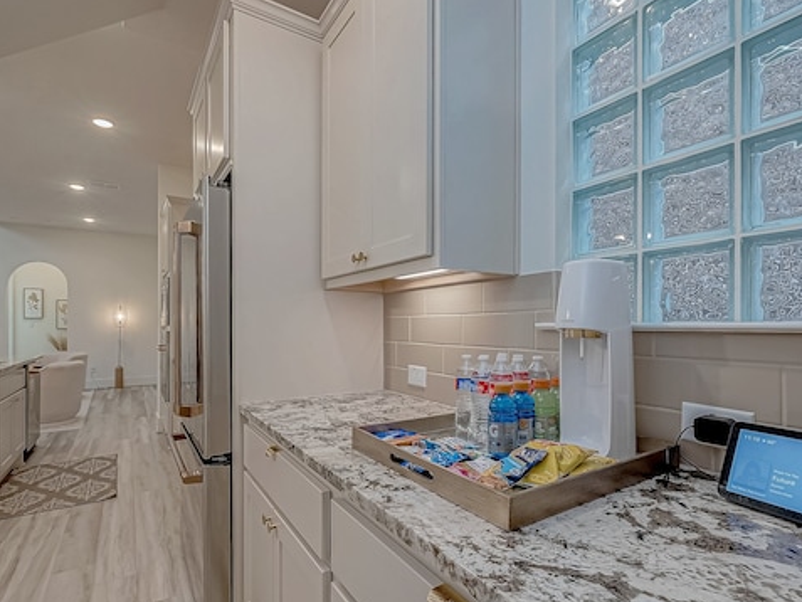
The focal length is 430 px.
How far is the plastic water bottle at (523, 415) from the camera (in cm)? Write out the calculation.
Edges: (523, 379), (527, 442)
Actual size ≈ 14.7 cm
Size in the image = √((527 - 523)² + (442 - 379)²) = 63 px
Depth = focal length · actual size / size in the image = 430 · 14.7 / 63 = 100.3 cm
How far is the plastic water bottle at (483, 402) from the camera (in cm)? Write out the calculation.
Edges: (483, 354), (480, 447)
Actual size ≈ 23.0 cm
Size in the image = √((483 - 480)² + (447 - 354)²) = 93 px
Depth = focal length · actual size / size in the image = 430 · 23.0 / 93 = 106.3 cm
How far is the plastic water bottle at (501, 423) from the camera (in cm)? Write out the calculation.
Edges: (502, 382), (502, 456)
Actual size ≈ 16.9 cm
Size in the image = 456 - 382 = 74 px
Depth = focal length · actual size / size in the image = 430 · 16.9 / 74 = 98.2 cm
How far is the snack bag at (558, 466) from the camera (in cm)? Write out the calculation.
Edges: (523, 445), (595, 454)
Actual size ≈ 13.0 cm
Size in the image = √((595 - 523)² + (454 - 445)²) = 73 px
Depth = focal length · actual size / size in the image = 430 · 13.0 / 73 = 76.6 cm
